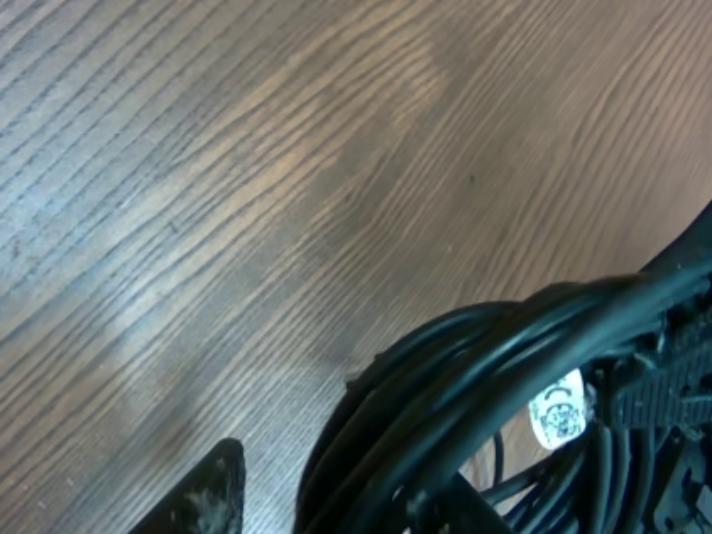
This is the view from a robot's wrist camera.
1. In the actual world, pixel <264, 158> is how far from pixel <313, 274>?
Options: 6.5 centimeters | 12.7 centimeters | 24.8 centimeters | 48.4 centimeters
6.5 centimeters
2. I'd like to know which is nearer the camera: pixel <313, 274> or pixel <313, 501>.
Options: pixel <313, 501> | pixel <313, 274>
pixel <313, 501>
3. Measure pixel <313, 501> to pixel <651, 381>, straight line.
Options: 24.5 centimeters | 6.8 centimeters | 46.5 centimeters | 12.9 centimeters
6.8 centimeters
